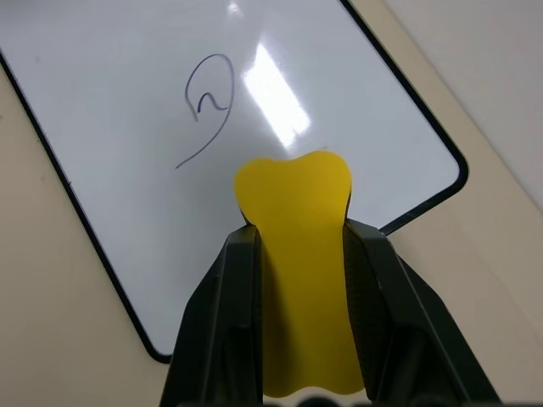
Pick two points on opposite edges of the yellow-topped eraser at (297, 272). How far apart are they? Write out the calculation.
True size ≈ 6.1 cm
Edges: (291, 160), (304, 387)
Size in the image = √((304 − 291)² + (387 − 160)²) = 227 px
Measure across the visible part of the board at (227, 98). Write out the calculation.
True size ≈ 20.5 cm
Edges: (67, 191), (362, 21)
Size in the image = √((362 − 67)² + (191 − 21)²) = 340 px
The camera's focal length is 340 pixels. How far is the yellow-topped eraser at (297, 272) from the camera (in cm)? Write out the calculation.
Distance from the camera = focal length × true size / size in the image = 340 × 6.1 / 227 = 9.1 cm
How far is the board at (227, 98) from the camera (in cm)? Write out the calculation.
Distance from the camera = focal length × true size / size in the image = 340 × 20.5 / 340 = 20.5 cm
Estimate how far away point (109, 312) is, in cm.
19.4
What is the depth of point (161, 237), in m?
0.20
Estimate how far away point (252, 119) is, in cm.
19.5
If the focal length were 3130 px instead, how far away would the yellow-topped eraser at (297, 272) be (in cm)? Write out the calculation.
Distance from the camera = focal length × true size / size in the image = 3130 × 6.1 / 227 = 84.1 cm
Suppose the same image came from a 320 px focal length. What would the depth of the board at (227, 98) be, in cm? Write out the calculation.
Distance from the camera = focal length × true size / size in the image = 320 × 20.5 / 340 = 19.3 cm
